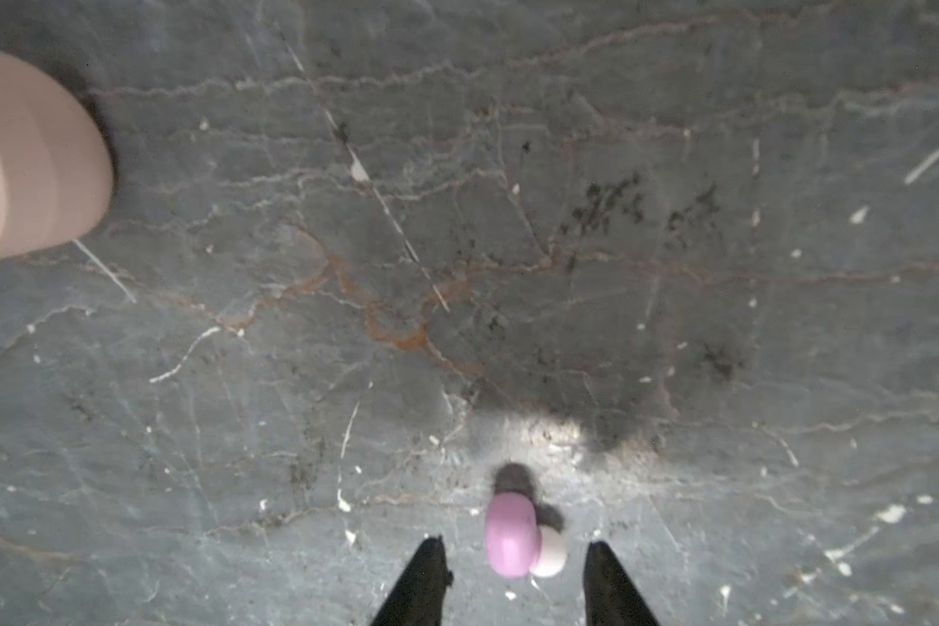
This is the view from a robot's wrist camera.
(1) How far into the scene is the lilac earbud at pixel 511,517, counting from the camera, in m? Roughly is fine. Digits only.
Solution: 0.11
